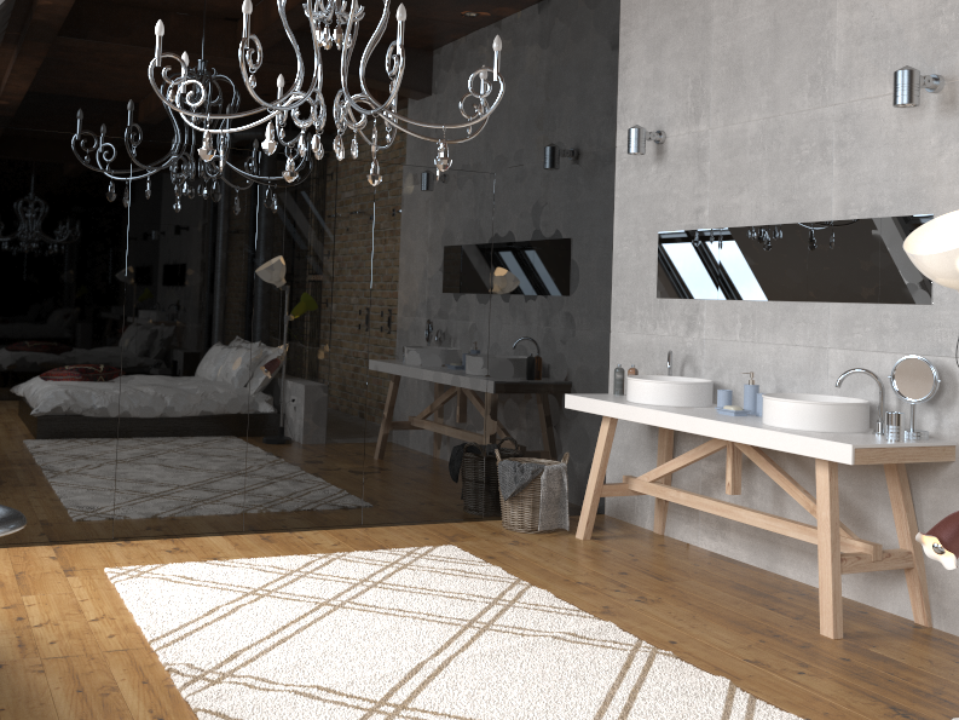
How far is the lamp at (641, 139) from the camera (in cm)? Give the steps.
Endpoints: (627, 140), (665, 140)
Physical size ~ 21.7 cm
Size in pixels = 665 - 627 = 38 px
Focal length ~ 1070 px
Distance from the camera = focal length * physical size / size in pixels = 1070 * 21.7 / 38 = 611.0 cm
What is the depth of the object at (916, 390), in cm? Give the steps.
Endpoints: (897, 361), (919, 438)
Physical size ~ 32.8 cm
Size in pixels = sqrt((919 - 897)**2 + (438 - 361)**2) = 80 px
Distance from the camera = focal length * physical size / size in pixels = 1070 * 32.8 / 80 = 438.7 cm
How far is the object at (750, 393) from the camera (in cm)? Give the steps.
Endpoints: (751, 371), (751, 414)
Physical size ~ 20.3 cm
Size in pixels = 414 - 371 = 43 px
Distance from the camera = focal length * physical size / size in pixels = 1070 * 20.3 / 43 = 505.1 cm
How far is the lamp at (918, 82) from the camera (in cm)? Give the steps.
Endpoints: (893, 86), (943, 86)
Physical size ~ 20.6 cm
Size in pixels = 943 - 893 = 50 px
Distance from the camera = focal length * physical size / size in pixels = 1070 * 20.6 / 50 = 440.8 cm
